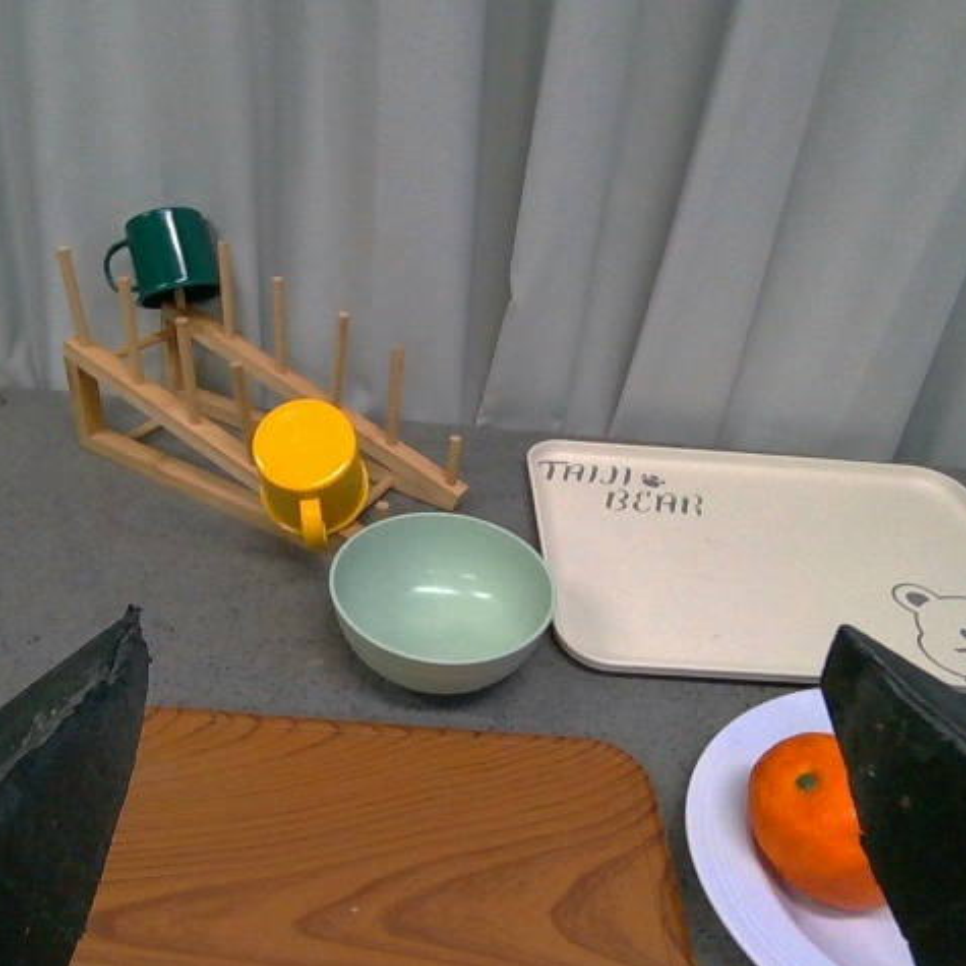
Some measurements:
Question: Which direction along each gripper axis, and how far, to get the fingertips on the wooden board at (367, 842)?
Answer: 2.7 cm to the left, 27.3 cm down, 17.8 cm forward

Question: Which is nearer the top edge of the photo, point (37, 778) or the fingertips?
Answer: the fingertips

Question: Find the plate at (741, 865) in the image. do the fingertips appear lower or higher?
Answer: higher

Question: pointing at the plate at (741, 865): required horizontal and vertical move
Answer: 14.9 cm to the right, 27.2 cm down

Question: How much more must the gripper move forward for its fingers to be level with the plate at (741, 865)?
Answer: roughly 16.4 cm

